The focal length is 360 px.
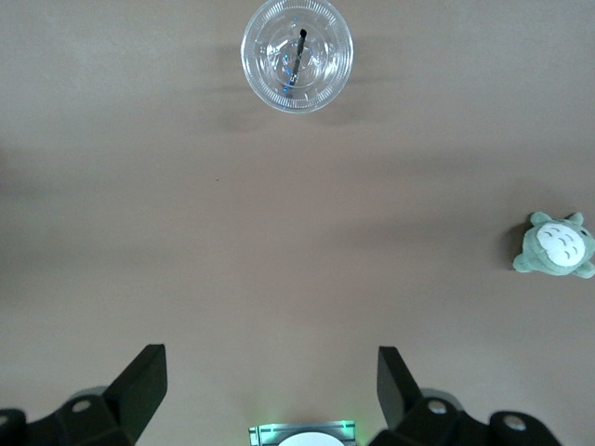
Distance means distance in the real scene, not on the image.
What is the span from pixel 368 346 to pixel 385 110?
14.92 inches

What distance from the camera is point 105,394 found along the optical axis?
114 millimetres

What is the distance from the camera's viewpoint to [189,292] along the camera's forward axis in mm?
556

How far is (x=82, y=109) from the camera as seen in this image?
1.502 feet

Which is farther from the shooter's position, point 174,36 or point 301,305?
point 301,305

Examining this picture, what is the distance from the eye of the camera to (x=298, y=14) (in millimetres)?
306

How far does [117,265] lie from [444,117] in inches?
20.16

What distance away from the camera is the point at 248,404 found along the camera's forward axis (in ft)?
2.103

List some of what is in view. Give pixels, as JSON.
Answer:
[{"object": "clear plastic cup", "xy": [297, 55]}]

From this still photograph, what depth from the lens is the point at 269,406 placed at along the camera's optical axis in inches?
25.33

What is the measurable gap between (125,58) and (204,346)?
0.438m

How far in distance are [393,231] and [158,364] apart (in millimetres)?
437

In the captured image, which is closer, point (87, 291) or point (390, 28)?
point (390, 28)

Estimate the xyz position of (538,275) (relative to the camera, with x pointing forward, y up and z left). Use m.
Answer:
(0.565, -0.081, -0.379)

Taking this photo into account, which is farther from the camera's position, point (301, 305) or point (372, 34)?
point (301, 305)

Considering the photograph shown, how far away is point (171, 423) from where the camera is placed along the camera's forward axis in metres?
0.650

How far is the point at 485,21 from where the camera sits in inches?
17.22

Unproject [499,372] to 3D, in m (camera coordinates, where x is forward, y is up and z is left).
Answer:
(0.632, -0.262, -0.354)
